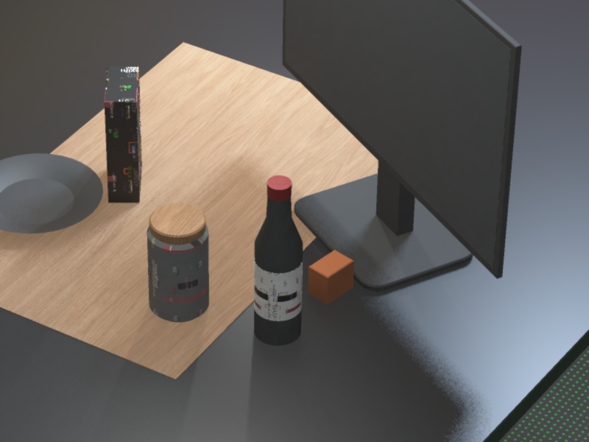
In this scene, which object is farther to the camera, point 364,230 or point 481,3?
point 481,3

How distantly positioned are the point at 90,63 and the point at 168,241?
63.2cm

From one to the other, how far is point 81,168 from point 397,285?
0.485 meters

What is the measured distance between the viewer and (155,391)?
9.595 ft

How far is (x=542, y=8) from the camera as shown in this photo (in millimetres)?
3652

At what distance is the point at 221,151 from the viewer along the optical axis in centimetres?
333.4

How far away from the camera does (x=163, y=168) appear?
10.824 feet

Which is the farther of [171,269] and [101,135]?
[101,135]

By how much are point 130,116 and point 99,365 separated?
14.46 inches

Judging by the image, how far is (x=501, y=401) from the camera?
9.579 feet

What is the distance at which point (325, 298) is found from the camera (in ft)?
10.039

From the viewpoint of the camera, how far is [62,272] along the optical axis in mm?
3108

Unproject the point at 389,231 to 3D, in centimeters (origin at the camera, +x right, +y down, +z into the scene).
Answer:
(12.6, 1.4, 317.3)

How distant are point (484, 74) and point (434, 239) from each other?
40.2 centimetres

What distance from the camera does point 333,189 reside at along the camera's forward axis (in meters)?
3.248

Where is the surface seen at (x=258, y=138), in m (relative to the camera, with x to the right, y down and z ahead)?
(-0.051, -0.116, 3.359)

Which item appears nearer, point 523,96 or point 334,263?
point 334,263
